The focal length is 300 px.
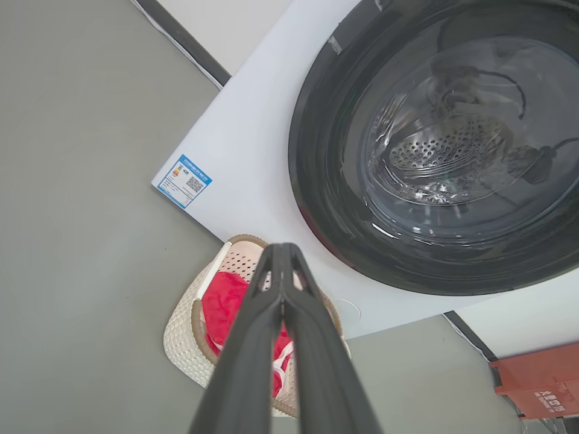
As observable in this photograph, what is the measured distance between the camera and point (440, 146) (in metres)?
0.496

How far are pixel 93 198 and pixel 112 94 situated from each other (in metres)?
0.292

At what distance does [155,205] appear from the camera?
2.033ft

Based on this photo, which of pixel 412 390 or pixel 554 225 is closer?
pixel 554 225

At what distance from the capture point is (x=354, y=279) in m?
0.654

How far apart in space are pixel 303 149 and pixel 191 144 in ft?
0.655

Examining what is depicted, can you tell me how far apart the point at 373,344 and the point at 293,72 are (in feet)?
2.641

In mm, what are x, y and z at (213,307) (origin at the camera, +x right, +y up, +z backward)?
(-141, -165, -537)

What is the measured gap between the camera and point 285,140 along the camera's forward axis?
18.81 inches

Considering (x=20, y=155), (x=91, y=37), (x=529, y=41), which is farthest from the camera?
(x=91, y=37)

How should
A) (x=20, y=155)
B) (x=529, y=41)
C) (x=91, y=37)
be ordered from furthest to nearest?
(x=91, y=37) > (x=20, y=155) > (x=529, y=41)

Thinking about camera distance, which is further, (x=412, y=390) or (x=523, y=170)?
(x=412, y=390)

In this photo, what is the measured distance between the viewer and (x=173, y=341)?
0.484m

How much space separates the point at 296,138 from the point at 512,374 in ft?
6.160

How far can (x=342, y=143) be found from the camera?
0.478 m

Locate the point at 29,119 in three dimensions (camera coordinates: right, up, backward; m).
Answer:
(-0.469, 0.178, -0.517)

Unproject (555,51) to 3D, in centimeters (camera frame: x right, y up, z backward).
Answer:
(31.5, 19.7, -34.5)

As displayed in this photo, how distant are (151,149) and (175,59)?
1.322 ft

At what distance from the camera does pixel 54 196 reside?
1.591 ft

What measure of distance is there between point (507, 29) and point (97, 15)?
918mm

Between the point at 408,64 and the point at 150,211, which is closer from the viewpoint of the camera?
the point at 408,64

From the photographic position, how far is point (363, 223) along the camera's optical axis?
550 mm

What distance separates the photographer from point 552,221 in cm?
48.4
